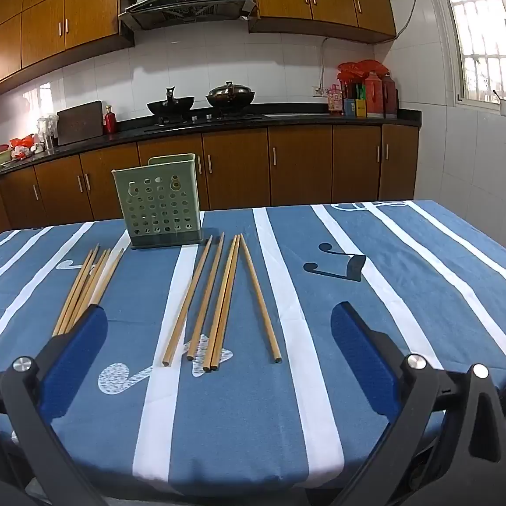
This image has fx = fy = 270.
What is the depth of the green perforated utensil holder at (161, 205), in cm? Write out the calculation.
Actual size ≈ 13.0 cm
Edge pixels: (122, 214), (198, 197)
Size in pixels = √((198 − 122)² + (214 − 197)²) = 78 px
Distance from the camera = focal length × actual size / size in pixels = 270 × 13.0 / 78 = 45.0 cm
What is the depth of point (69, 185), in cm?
150.2
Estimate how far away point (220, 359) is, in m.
0.24
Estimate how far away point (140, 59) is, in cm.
169.0
